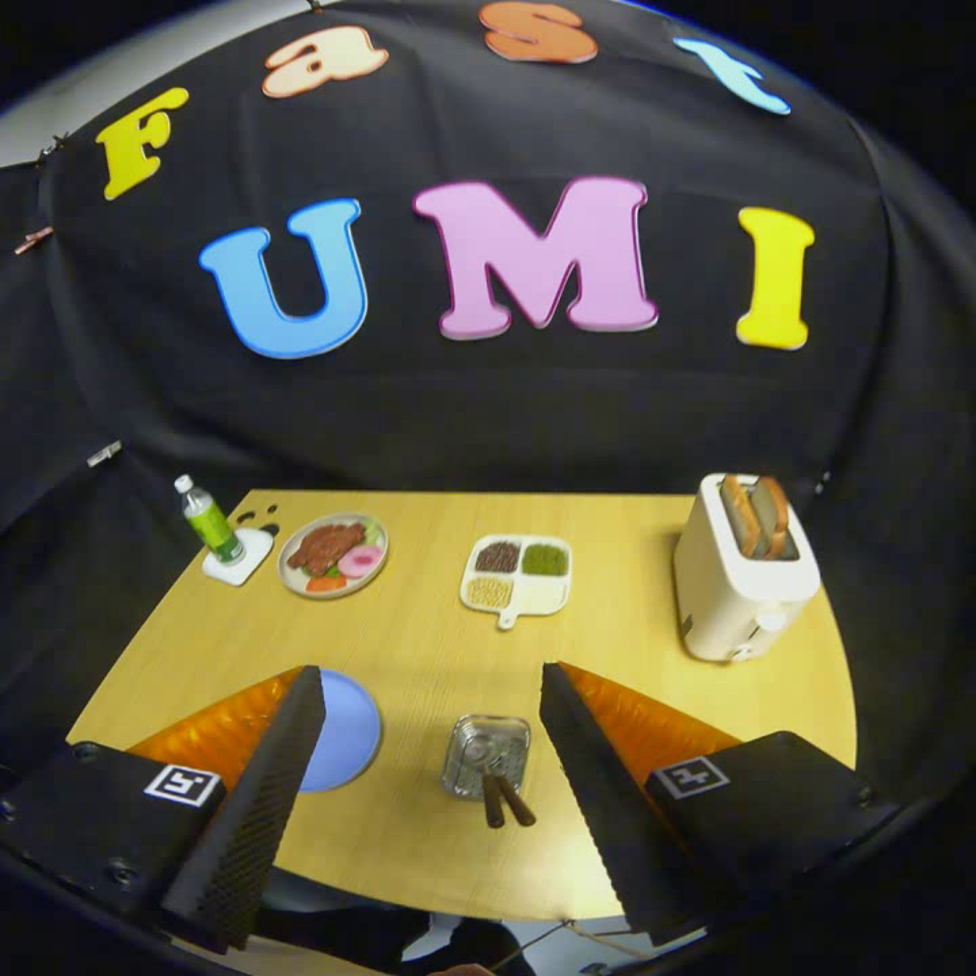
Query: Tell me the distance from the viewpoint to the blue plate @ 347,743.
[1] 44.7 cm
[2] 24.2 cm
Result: 1
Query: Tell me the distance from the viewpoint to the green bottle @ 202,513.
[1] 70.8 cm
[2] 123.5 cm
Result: 1
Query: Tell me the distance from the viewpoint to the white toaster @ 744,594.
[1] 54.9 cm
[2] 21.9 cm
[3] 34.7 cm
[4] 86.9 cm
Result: 3
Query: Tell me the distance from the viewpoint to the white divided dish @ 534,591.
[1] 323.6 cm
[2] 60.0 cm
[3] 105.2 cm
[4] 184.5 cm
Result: 2
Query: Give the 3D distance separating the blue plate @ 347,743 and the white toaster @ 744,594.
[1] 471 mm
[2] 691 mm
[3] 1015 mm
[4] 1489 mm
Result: 1
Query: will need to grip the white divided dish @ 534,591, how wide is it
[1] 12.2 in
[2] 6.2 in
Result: 2
